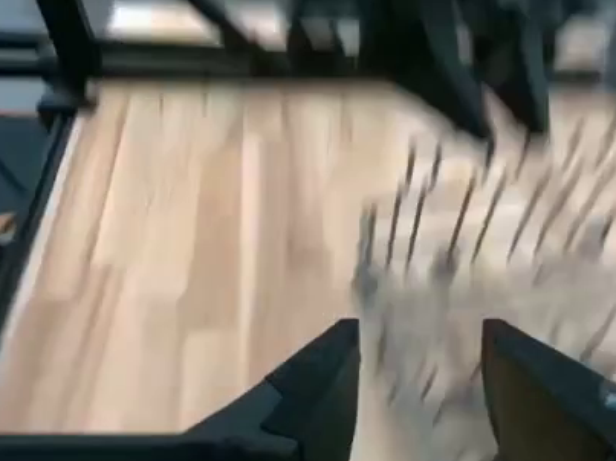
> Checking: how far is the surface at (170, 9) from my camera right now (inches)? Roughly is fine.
29 in or so.
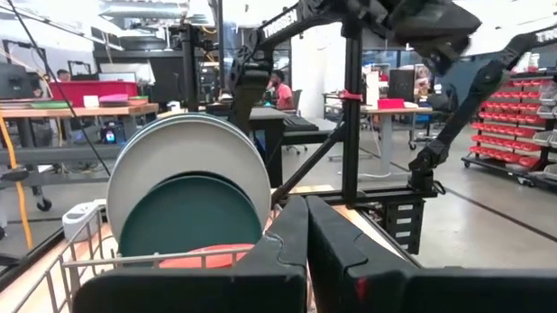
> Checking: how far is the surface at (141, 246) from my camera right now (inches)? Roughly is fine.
15 in or so.
